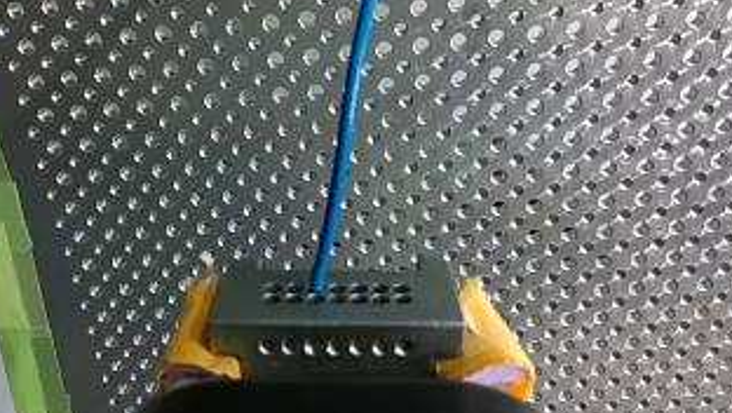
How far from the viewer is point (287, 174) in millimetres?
417

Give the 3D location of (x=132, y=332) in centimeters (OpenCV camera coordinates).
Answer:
(-15.7, 8.4, 46.8)

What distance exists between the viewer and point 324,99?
39.7cm

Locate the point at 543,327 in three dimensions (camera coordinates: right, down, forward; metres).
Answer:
(0.112, 0.077, 0.458)

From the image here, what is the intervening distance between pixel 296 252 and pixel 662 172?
21.8cm

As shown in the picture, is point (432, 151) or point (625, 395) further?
point (625, 395)

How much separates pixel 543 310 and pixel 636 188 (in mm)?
95

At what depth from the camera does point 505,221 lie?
0.427 meters

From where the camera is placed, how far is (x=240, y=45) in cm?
38.6

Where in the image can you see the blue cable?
(350,104)

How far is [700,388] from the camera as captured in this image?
0.474m

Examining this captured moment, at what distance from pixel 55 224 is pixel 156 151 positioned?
0.283 ft

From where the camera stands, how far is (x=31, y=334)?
472 millimetres

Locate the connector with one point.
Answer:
(336, 310)

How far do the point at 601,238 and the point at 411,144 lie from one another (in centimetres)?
12.8

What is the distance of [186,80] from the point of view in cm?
39.5

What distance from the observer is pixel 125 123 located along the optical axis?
406mm

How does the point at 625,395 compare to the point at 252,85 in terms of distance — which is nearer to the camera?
the point at 252,85

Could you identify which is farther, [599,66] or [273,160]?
[273,160]
